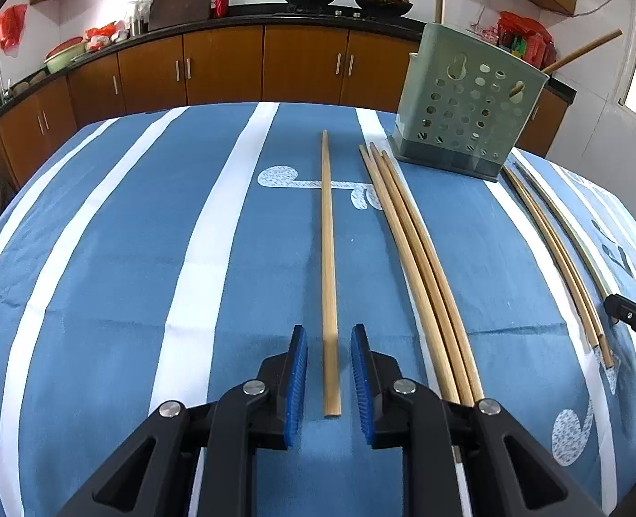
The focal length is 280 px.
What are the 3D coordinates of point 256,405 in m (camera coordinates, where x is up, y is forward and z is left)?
(-0.042, 0.071, 0.018)

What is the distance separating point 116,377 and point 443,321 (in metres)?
0.172

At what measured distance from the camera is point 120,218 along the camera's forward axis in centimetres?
17.4

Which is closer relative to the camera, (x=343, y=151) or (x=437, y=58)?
(x=437, y=58)

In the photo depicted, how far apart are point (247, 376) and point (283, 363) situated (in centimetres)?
3.3

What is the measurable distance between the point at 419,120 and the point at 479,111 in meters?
0.062

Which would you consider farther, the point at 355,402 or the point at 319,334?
the point at 319,334

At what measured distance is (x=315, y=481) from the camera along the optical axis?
86 mm

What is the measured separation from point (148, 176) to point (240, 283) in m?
0.154

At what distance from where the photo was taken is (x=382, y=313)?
143 millimetres

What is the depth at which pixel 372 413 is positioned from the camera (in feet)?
0.225

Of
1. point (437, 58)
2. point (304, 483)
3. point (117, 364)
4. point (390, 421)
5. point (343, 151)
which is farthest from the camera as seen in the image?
point (343, 151)

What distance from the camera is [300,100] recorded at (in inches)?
47.35

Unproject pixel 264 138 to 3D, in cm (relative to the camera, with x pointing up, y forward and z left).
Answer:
(12.1, 26.2, 5.5)

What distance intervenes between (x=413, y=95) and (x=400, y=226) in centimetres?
13.0

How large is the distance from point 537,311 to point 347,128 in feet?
0.872

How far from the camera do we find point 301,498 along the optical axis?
0.081m

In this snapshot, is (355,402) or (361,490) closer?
(361,490)

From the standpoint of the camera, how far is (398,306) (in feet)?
0.480

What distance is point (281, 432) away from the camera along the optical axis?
0.203 ft

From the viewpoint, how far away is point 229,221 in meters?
0.178

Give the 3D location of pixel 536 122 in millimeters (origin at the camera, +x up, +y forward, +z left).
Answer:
(889, 1221, -1383)

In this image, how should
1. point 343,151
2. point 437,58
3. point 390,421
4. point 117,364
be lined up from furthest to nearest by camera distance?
1. point 343,151
2. point 437,58
3. point 117,364
4. point 390,421
